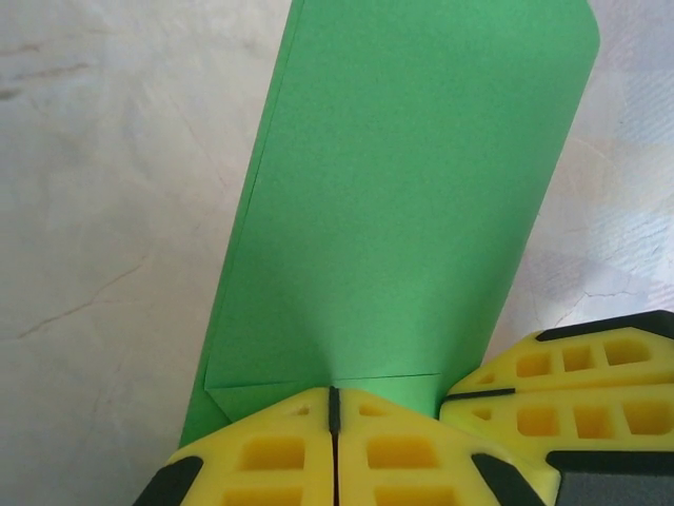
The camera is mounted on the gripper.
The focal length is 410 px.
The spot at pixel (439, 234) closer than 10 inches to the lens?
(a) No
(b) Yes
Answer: (b) Yes
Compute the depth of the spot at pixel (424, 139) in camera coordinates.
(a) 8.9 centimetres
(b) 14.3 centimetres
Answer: (a) 8.9 centimetres
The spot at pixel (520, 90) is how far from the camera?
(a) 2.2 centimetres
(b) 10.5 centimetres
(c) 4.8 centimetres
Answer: (b) 10.5 centimetres
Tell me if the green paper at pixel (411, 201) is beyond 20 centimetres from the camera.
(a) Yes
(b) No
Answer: (b) No
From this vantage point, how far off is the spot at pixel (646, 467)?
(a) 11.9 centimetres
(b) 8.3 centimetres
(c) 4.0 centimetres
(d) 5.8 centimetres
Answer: (b) 8.3 centimetres
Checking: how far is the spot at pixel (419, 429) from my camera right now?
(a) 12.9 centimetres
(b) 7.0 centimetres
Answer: (b) 7.0 centimetres
